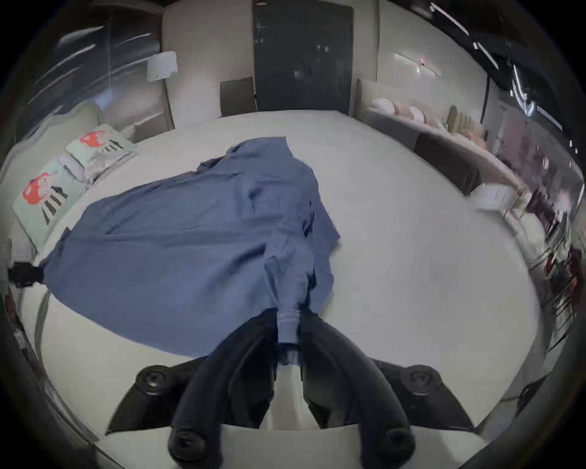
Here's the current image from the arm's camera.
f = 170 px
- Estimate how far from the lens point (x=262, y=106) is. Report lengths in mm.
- 2096mm
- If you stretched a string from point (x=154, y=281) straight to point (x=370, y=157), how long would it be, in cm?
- 49.4cm
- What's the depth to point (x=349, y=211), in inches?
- 9.3in
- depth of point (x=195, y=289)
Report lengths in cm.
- 14.1cm
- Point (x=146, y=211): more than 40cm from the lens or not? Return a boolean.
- false
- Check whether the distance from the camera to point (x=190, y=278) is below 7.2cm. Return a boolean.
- false
